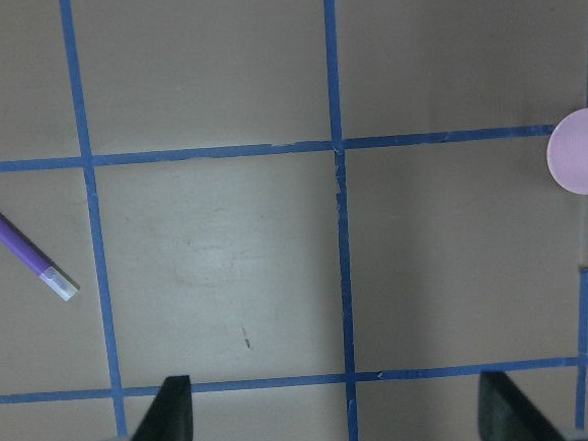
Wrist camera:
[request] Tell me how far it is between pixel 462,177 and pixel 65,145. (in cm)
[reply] 38.2 centimeters
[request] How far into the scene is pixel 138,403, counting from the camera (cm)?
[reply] 49.3 centimeters
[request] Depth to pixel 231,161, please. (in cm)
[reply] 45.1 centimeters
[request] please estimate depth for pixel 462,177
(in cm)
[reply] 45.4 centimeters
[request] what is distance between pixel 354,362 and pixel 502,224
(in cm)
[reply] 20.3 centimeters
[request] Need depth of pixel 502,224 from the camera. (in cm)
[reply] 46.1 centimeters
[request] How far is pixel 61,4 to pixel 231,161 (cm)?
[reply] 20.9 centimeters
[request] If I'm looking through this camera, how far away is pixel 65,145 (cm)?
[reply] 44.8 centimeters
